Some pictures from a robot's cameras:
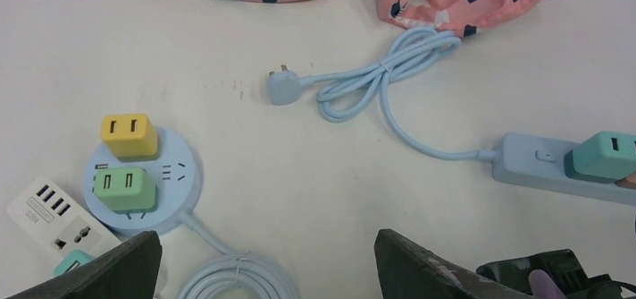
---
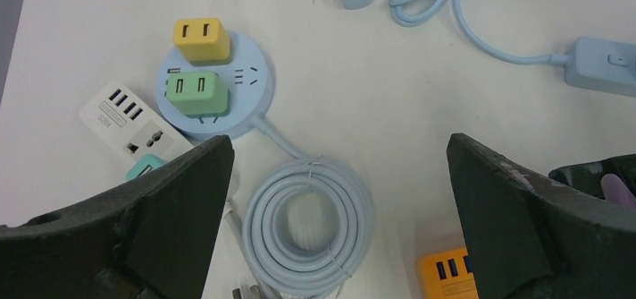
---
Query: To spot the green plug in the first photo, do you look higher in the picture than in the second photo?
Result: no
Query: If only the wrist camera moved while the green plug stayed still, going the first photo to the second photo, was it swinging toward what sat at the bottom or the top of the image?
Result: the bottom
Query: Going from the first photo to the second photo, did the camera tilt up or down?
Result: down
